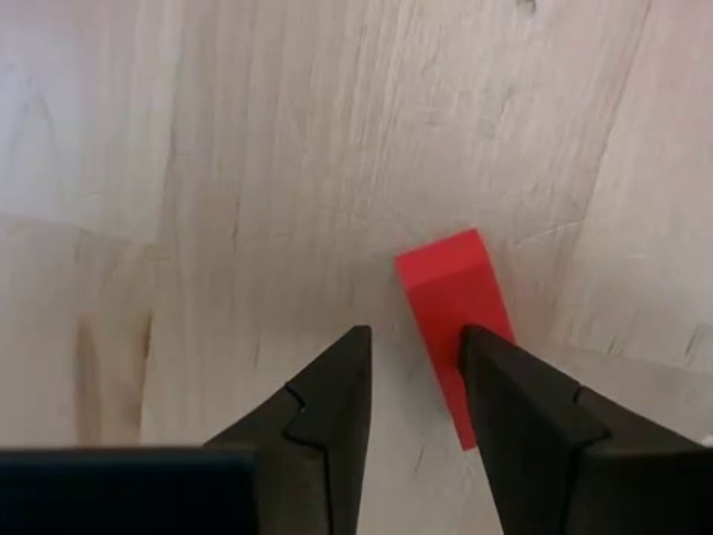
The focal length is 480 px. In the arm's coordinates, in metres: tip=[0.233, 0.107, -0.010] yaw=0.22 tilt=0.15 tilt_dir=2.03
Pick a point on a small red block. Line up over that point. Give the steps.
Small red block: pixel (447, 297)
Going straight down, the gripper lands at: (425, 346)
Offset right in the image ≈ 0.005 m
Offset up in the image ≈ 0.013 m
Image right, in the arm's axes = (cos(yaw), sin(yaw)) = (cos(0.22), sin(0.22)) = (0.976, 0.218)
Image up, in the arm's axes = (-sin(yaw), cos(yaw)) = (-0.218, 0.976)
Move = offset right · image right + offset up · image up = 0.005 · (0.976, 0.218) + 0.013 · (-0.218, 0.976) = (0.002, 0.014) m
Target = tip + move = (0.233, 0.107) + (0.002, 0.014) = (0.235, 0.121) m
Distance to move = √(0.002² + 0.014²) = 0.014 m
Lined up already (within 0.02 m)? 0.014 < 0.02, so yes
